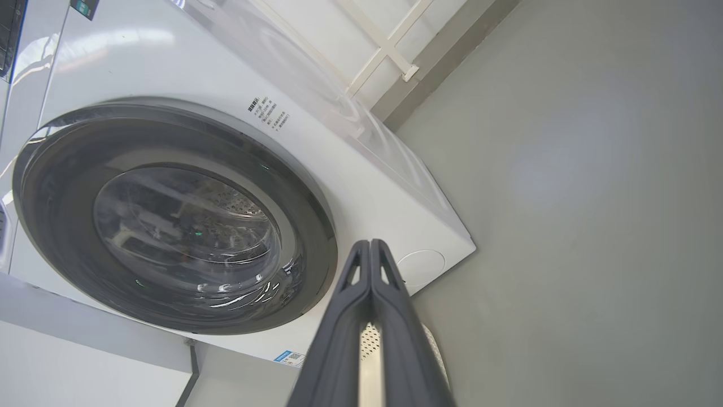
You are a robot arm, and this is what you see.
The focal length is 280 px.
- distance camera to the spot at (301, 163) (m): 0.39
- distance camera to the spot at (64, 121) (m): 0.29
- distance camera to the spot at (78, 183) (m): 0.35
- distance camera to the spot at (539, 112) (m): 0.62
- distance camera to the spot at (223, 302) (m): 0.52
- distance camera to the spot at (383, 206) (m): 0.44
- the spot at (505, 330) distance from lens (m): 0.44
